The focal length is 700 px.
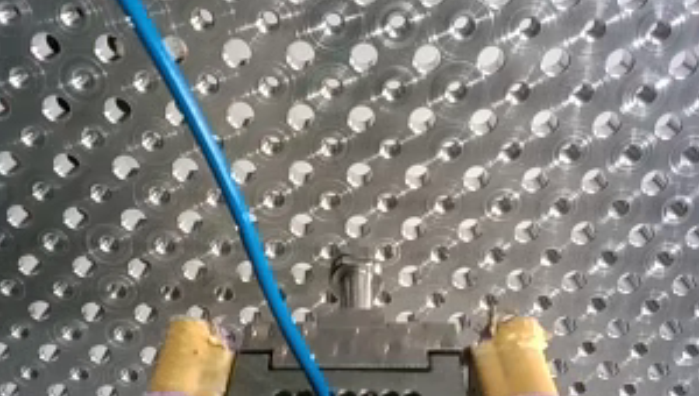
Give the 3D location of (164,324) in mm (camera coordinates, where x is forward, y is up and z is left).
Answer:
(268, -49, 71)

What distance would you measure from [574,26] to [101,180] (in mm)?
162

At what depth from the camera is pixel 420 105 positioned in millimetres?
230

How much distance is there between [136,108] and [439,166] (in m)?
0.10

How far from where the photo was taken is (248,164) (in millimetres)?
240

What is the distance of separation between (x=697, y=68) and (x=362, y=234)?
0.393ft

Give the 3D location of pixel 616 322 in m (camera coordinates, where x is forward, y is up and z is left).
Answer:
(0.266, -0.047, -0.101)

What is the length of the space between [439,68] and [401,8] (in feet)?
0.07

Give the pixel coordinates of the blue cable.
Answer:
(210,154)

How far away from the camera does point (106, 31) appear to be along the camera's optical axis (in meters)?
0.22

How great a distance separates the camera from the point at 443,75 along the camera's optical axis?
226mm

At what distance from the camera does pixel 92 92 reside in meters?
0.23

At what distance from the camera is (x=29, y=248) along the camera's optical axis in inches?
10.00

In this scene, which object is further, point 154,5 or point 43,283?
point 43,283

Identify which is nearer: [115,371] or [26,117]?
[26,117]

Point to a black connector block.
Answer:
(350, 383)

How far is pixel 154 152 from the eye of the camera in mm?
238

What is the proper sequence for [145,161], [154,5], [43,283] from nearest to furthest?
[154,5] < [145,161] < [43,283]

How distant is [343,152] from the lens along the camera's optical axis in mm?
237
